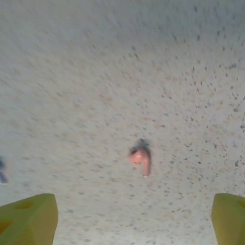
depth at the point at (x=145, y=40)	26 cm
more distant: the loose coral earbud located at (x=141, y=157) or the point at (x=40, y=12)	the point at (x=40, y=12)
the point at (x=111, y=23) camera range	28 cm
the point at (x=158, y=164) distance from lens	25 cm
